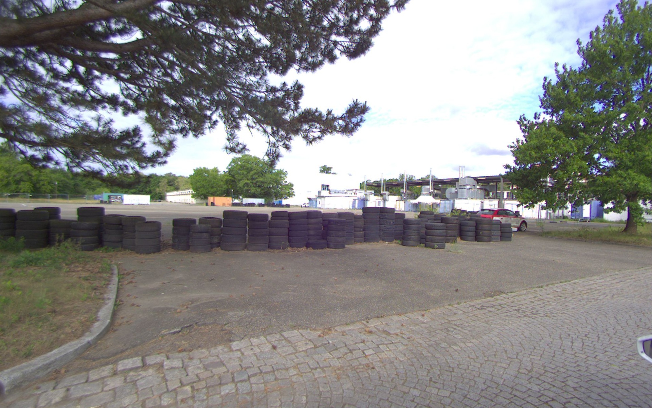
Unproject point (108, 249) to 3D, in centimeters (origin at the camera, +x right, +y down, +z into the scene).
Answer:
(-595, 110, 903)

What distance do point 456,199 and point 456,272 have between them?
5955 cm

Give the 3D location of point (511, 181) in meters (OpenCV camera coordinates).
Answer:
(10.40, -1.36, 19.02)

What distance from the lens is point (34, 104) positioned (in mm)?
6079

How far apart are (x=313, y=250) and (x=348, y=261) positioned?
6.21ft

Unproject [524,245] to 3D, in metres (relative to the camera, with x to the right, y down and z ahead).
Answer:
(7.48, 1.45, 12.72)

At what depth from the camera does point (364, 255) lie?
927cm

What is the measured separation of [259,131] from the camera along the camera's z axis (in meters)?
6.40

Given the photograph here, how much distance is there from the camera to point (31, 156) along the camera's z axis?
8.72m

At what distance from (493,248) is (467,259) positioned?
316 cm

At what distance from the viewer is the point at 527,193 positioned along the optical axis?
1786cm

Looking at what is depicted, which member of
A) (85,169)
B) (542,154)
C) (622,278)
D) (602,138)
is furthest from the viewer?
(602,138)

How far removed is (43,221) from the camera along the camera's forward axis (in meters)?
9.30

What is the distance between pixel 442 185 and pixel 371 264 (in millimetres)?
72607

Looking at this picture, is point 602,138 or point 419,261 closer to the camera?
point 419,261

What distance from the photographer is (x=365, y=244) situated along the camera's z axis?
11.3 metres

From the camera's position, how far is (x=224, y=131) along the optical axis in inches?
262

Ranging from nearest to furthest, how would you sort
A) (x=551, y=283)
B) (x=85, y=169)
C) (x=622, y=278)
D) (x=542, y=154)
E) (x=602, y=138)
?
(x=551, y=283) < (x=622, y=278) < (x=85, y=169) < (x=542, y=154) < (x=602, y=138)

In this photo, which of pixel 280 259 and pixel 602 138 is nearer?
pixel 280 259

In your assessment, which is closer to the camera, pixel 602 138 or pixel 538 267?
pixel 538 267

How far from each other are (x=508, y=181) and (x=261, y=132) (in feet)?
56.5

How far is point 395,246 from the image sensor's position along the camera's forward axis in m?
11.0

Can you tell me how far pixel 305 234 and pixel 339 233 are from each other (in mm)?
1167
